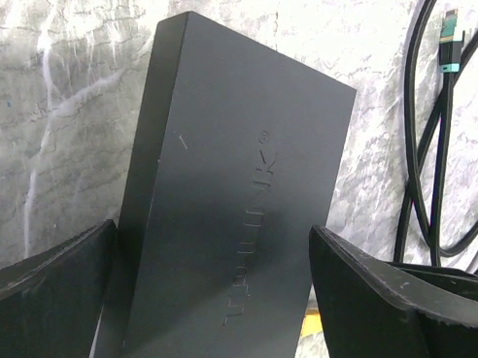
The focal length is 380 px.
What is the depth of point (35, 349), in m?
0.090
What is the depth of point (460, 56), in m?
0.268
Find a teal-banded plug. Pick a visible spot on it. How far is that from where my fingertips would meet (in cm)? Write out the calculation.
Where the fingertips would meet: pixel (210, 233), depth ≈ 14.9 cm
Teal-banded plug: pixel (453, 37), depth ≈ 26.3 cm
Ahead = object depth - fingertip depth = 26.3 - 14.9 = 11.4 cm
Right of the fingertips ≈ 16.5 cm
Down from the fingertips ≈ -12.3 cm
Total distance = √(ahead² + right² + down²) = √(11.4² + 16.5² + (-12.3)²) = 23.5 cm
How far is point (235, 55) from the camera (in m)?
0.137
